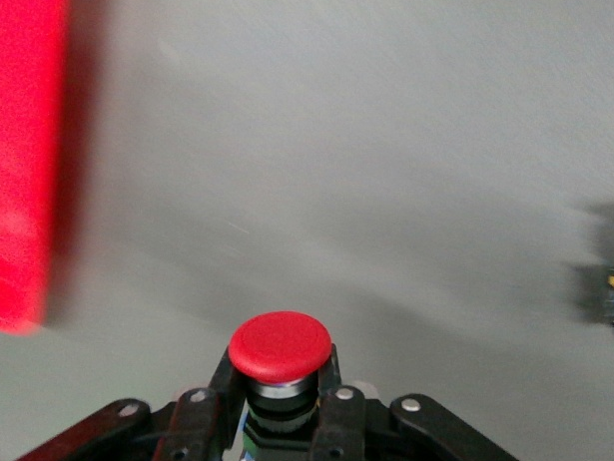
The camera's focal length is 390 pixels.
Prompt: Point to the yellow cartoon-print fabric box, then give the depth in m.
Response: I can't answer that: there isn't a yellow cartoon-print fabric box in the photo.

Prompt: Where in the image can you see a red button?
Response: column 281, row 348

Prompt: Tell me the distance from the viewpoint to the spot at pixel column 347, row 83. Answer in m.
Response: The z-distance from the camera to the spot at pixel column 347, row 83 is 0.219 m.

